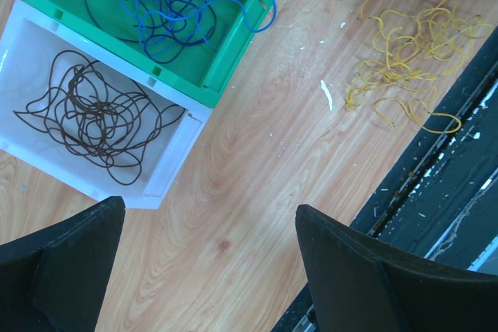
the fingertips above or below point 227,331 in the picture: above
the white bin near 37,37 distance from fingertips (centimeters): 23.4
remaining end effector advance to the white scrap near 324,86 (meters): 0.195
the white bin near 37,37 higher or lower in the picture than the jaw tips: higher
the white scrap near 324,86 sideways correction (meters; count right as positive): 0.120
